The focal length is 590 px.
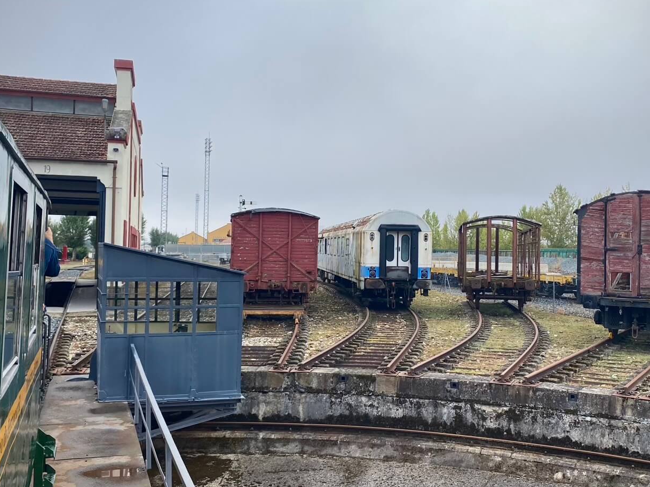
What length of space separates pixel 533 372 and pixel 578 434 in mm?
1545

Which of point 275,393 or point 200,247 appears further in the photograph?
point 200,247

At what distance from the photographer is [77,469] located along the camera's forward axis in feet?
19.1

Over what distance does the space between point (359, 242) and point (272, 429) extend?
9.97 m

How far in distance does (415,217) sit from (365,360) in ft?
28.7

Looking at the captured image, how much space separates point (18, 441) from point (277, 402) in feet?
21.9

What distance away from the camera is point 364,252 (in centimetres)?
1844

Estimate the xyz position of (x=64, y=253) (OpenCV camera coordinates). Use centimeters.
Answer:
(-2155, 87, 4933)

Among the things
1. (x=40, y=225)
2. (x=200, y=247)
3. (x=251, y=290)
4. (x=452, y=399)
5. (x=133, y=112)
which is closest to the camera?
(x=40, y=225)

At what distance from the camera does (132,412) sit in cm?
847

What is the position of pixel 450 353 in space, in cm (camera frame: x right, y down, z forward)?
(256, 225, 1183)

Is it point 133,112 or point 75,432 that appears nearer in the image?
point 75,432

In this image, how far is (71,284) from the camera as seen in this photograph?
20960mm

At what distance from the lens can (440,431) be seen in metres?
9.63

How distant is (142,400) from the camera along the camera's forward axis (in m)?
7.94

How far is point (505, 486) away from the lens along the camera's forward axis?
750 centimetres

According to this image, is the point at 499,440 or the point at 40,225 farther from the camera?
the point at 499,440

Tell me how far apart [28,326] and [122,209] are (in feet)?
44.4

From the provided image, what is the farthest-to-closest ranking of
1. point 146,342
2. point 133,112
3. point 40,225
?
point 133,112 > point 146,342 > point 40,225

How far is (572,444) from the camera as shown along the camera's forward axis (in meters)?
8.86

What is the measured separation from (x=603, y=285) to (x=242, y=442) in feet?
29.5

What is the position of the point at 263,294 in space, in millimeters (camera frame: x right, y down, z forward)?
(-1819, 1524, 17428)

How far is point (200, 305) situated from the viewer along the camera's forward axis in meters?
8.09
